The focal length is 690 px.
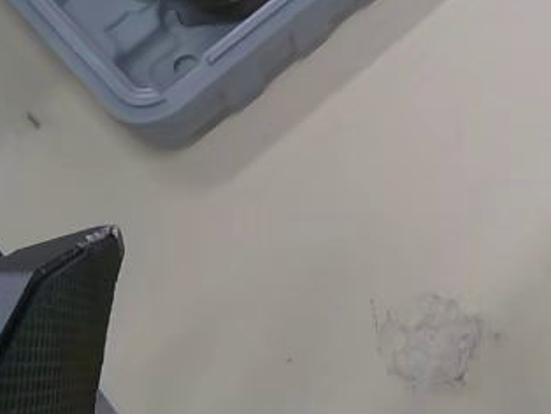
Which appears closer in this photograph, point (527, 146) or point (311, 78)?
point (527, 146)

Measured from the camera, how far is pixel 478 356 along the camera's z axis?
6.60 inches

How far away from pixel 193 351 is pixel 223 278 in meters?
0.021

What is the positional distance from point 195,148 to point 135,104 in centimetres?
2.5

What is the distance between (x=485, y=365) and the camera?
16.6cm

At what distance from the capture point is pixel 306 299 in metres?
0.181

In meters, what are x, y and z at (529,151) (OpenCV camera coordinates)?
(0.068, -0.015, 0.184)

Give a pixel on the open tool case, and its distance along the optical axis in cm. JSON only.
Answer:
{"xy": [139, 81], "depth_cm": 20.6}

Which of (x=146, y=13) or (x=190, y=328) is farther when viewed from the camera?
(x=146, y=13)

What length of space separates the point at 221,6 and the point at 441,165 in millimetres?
80

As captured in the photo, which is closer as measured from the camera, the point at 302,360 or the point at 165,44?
the point at 302,360

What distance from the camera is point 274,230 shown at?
0.189 m

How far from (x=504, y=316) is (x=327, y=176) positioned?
0.195ft

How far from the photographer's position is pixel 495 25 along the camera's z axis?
0.200 meters

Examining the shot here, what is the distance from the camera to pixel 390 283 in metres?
0.178

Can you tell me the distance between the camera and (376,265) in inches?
7.11

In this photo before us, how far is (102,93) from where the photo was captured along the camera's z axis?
19.0 centimetres

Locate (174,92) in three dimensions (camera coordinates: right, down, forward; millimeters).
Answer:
(-27, -31, 186)
